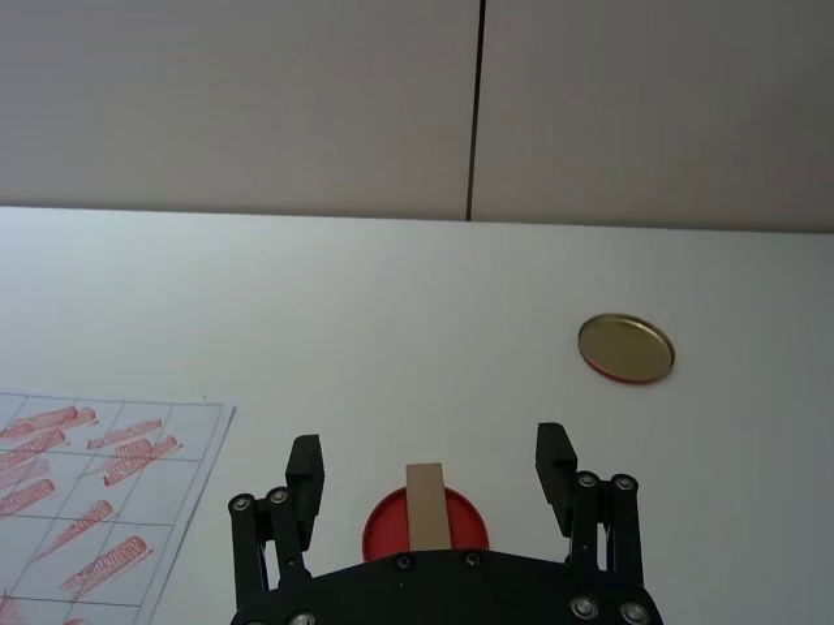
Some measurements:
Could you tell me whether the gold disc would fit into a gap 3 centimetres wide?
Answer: no
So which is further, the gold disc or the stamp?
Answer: the gold disc
